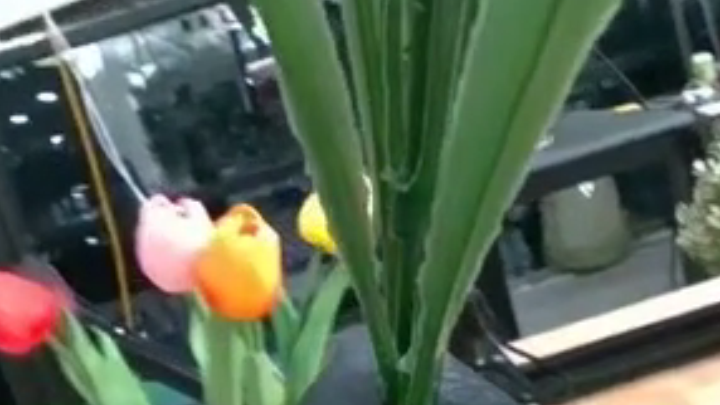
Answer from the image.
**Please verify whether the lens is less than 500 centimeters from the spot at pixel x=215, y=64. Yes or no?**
Yes.

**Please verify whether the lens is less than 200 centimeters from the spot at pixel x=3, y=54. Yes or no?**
No.

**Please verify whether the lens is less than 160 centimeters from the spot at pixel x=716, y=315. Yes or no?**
Yes.

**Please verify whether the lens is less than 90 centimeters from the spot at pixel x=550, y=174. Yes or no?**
No.

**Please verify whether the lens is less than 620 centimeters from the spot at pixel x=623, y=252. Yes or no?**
Yes.

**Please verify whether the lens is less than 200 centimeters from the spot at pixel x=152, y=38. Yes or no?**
No.

